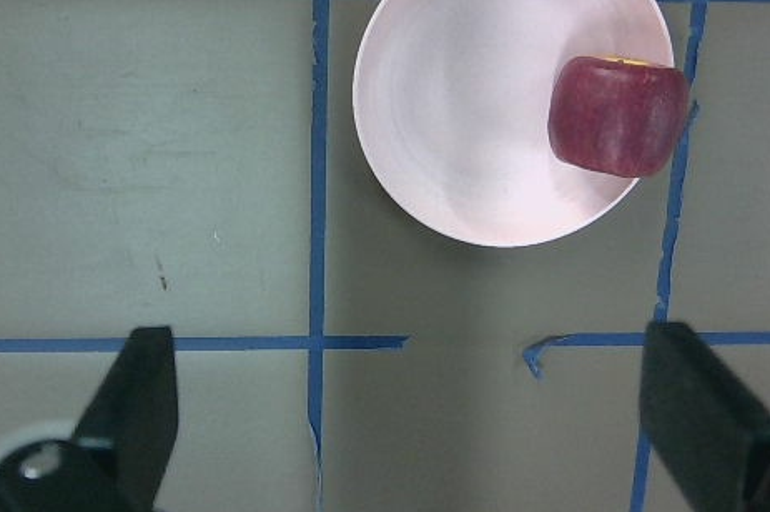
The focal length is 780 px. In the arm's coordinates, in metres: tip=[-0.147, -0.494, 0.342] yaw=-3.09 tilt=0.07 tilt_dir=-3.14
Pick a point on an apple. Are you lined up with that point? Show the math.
Apple: pixel (621, 108)
Where the gripper would land: (343, 104)
Offset right in the picture ≈ 0.149 m
Offset up in the picture ≈ 0.003 m
Picture right, in the arm's axes = (cos(yaw), sin(yaw)) = (cos(-3.09), sin(-3.09)) = (-0.999, -0.052)
Picture up, in the arm's axes = (-sin(yaw), cos(yaw)) = (0.052, -0.999)
Move = offset right · picture right + offset up · picture up = 0.149 · (-0.999, -0.052) + 0.003 · (0.052, -0.999) = (-0.149, -0.011) m
Goal = tip + move = (-0.147, -0.494) + (-0.149, -0.011) = (-0.296, -0.505) m
Length of the move = √((-0.149)² + (-0.011)²) = 0.149 m
Lined up (within 0.02 m)? 0.149 ≥ 0.02, so no
